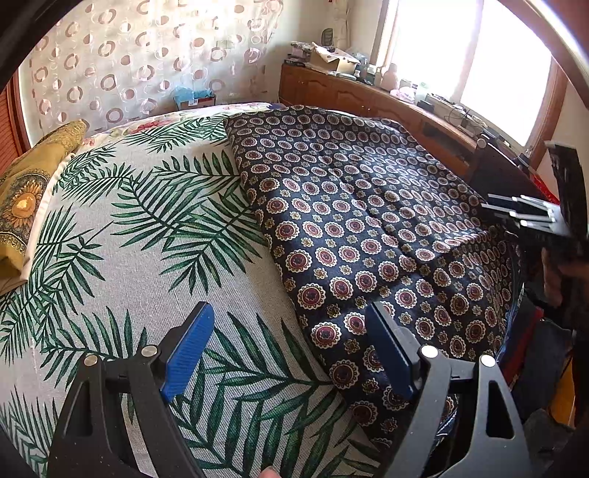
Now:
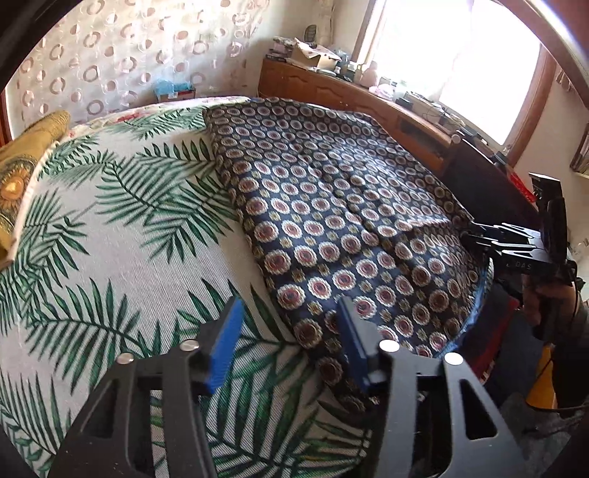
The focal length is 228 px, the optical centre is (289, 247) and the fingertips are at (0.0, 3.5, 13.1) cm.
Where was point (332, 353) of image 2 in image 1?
[369, 395]
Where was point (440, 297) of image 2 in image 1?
[477, 327]
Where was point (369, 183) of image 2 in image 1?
[403, 199]
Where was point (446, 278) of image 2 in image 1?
[484, 306]
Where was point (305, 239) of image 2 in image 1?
[341, 267]
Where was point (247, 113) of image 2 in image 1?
[272, 123]
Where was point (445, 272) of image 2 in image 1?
[484, 299]
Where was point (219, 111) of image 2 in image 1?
[241, 121]
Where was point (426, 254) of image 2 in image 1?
[464, 278]
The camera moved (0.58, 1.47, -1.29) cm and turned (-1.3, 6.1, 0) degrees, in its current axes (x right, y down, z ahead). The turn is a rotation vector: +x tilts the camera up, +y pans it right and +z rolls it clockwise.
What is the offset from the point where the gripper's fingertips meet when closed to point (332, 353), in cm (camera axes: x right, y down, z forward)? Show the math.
In image 1: (369, 395)
Lens distortion: too large to triangulate
Depth by eye ≈ 10.6 cm
Right of the camera ≈ 2.2 cm
Down from the camera ≈ 5.4 cm
From the fingertips = (right, down, depth) − fingertips = (2.2, 5.4, 10.6) − (0.0, 3.5, 13.1) = (2.2, 1.9, -2.5) cm
Between the fingers? maybe
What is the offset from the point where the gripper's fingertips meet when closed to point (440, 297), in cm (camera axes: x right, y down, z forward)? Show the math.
In image 1: (477, 327)
Lens distortion: too large to triangulate
Depth by eye ≈ 14.1 cm
Right of the camera ≈ 11.4 cm
Down from the camera ≈ 3.8 cm
From the fingertips = (right, down, depth) − fingertips = (11.4, 3.8, 14.1) − (0.0, 3.5, 13.1) = (11.4, 0.3, 1.0) cm
Between the fingers? no
